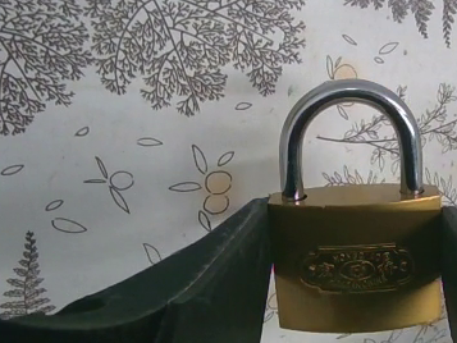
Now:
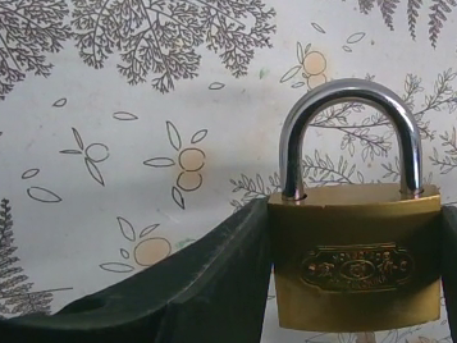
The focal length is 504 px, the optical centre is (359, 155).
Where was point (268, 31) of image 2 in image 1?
[297, 46]
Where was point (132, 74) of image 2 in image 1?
[156, 99]
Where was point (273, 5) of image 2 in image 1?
[302, 18]
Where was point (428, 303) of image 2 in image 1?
moved
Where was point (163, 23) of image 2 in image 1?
[187, 43]
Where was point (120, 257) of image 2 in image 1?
hidden
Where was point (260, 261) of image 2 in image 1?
on the gripper
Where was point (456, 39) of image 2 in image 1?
out of view
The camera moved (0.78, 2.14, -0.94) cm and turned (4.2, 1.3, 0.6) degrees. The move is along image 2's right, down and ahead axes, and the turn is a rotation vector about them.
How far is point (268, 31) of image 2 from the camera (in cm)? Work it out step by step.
In image 1: (297, 46)
Lens distortion: small
Corrected for the turn = (297, 46) rotated by (-4.2, -1.3, -0.6) degrees = (285, 85)
Disparity in y = 85 − 31 = 54 px
Pixels from centre = 85 − 155 = -70 px
Depth = (focal length × move down − pixels from centre × move ahead) ÷ disparity = (504 × 2.14 − (-70) × (-0.94)) ÷ 54 = (1078.56 − 65.8) ÷ 54 = 1012.76 ÷ 54 = 18.8 cm
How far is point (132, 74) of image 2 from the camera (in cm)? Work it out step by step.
In image 1: (156, 99)
Lens distortion: small
Corrected for the turn = (156, 99) rotated by (-4.2, -1.3, -0.6) degrees = (143, 138)
Disparity in y = 138 − 74 = 64 px
Pixels from centre = 138 − 155 = -17 px
Depth = (focal length × move down − pixels from centre × move ahead) ÷ disparity = (504 × 2.14 − (-17) × (-0.94)) ÷ 64 = (1078.56 − 15.98) ÷ 64 = 1062.58 ÷ 64 = 16.6 cm
